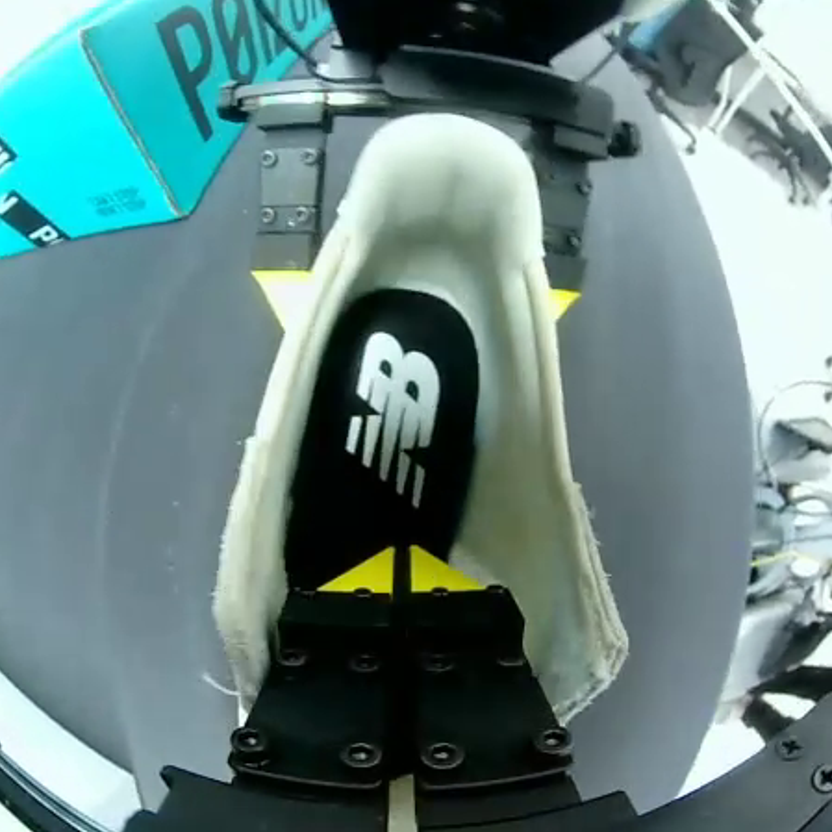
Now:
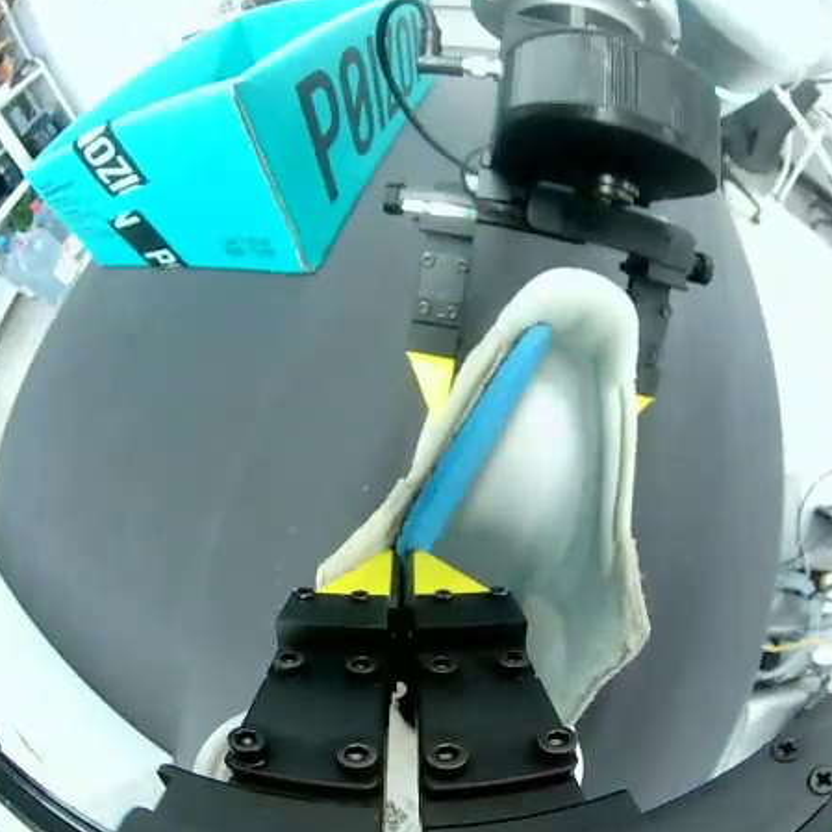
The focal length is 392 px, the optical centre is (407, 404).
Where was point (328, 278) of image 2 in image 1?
[201, 220]
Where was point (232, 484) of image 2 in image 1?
[117, 462]
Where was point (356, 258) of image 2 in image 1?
[233, 194]
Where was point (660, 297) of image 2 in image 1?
[575, 172]
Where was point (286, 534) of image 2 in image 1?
[174, 510]
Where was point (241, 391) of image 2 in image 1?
[118, 357]
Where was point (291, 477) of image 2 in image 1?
[172, 443]
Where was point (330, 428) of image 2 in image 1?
[207, 381]
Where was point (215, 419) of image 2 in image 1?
[96, 393]
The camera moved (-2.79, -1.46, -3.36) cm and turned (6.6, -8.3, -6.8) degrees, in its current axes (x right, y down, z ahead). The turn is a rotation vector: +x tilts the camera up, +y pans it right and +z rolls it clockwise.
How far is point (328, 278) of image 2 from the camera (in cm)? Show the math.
In image 1: (201, 220)
Lens distortion: too large to triangulate
Depth ≈ 27.0 cm
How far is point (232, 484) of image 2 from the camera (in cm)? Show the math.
In image 1: (117, 462)
Lens distortion: too large to triangulate
Depth ≈ 21.7 cm
